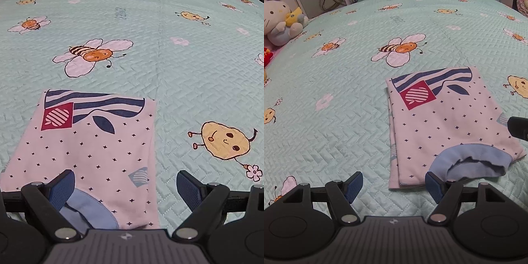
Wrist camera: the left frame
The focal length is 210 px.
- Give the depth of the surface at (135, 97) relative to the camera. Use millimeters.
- Somewhere near 368 millimeters.
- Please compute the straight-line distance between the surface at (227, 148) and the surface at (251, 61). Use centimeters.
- It comes to 36.1 centimeters.
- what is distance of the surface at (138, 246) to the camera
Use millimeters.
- 53 millimeters, roughly.
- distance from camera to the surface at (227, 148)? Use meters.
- The camera is 0.311 meters from the surface at (227, 148).
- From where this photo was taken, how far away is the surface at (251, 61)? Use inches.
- Roughly 19.9 inches.
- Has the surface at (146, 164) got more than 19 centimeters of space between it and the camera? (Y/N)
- Y
